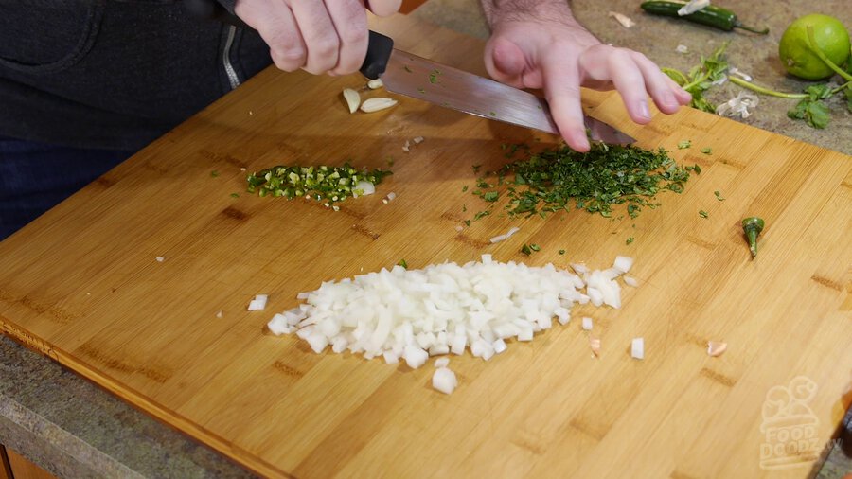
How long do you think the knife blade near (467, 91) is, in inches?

Around 7.9 in, longest side.

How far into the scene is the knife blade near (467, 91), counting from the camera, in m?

Maybe 0.987 m.

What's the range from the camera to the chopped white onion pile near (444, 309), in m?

I'd say 0.868 m.

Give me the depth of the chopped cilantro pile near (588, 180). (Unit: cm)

97.7 cm, roughly.

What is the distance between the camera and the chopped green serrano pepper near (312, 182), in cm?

97.9 cm, roughly.

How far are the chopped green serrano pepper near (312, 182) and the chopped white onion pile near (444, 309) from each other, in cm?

roughly 16.7 cm

